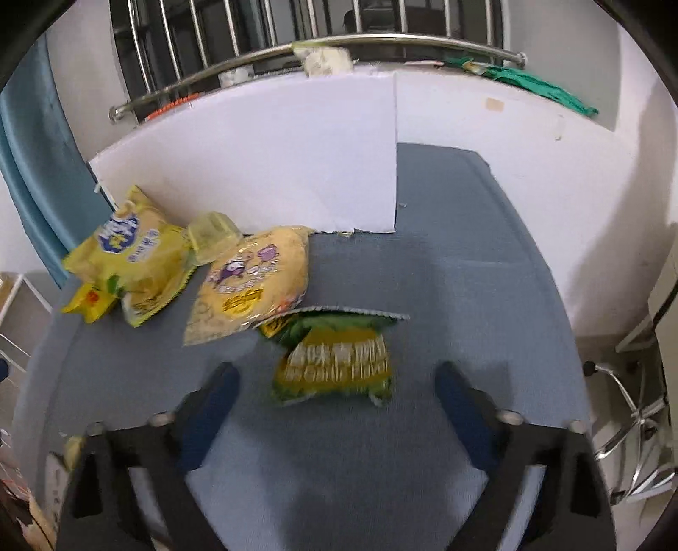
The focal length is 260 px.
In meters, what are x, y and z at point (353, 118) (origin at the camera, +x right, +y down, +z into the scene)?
(0.011, -0.100, 0.125)

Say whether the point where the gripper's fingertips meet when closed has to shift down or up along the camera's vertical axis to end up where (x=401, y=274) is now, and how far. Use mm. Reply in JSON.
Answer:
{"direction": "up", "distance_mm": 48}

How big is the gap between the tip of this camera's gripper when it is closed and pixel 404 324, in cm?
4.6

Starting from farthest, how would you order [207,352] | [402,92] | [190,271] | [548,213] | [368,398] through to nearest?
1. [548,213]
2. [402,92]
3. [190,271]
4. [207,352]
5. [368,398]

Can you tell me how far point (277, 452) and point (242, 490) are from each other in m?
0.028

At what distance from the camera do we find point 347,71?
194mm

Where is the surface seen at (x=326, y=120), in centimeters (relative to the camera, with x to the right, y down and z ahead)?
(-0.4, -10.0, 12.9)

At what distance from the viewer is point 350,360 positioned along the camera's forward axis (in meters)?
0.102

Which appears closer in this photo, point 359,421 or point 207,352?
point 359,421

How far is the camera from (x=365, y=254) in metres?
0.182

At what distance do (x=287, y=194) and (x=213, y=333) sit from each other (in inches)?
4.22

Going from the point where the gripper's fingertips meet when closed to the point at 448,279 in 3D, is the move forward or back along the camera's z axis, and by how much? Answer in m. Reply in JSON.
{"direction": "forward", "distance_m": 0.031}

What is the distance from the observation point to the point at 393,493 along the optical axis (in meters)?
0.089

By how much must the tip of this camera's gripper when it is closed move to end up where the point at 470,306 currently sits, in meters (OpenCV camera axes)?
(0.084, -0.028, 0.017)

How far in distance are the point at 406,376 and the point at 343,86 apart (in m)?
0.160

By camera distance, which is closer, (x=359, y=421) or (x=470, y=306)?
(x=359, y=421)

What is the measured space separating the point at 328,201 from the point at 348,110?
6.9 centimetres

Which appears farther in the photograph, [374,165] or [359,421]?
[374,165]

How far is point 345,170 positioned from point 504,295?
13.3cm

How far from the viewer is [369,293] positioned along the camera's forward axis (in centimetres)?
16.0

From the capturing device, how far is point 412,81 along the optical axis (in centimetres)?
25.2

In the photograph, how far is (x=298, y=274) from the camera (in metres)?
0.147

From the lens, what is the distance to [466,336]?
13.4 centimetres

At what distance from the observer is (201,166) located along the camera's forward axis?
16.0cm

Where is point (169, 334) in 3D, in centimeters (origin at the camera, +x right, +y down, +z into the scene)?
(-11.6, 2.9, 15.6)

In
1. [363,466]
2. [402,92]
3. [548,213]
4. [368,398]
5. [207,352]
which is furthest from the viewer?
[548,213]

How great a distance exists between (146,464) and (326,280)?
145 millimetres
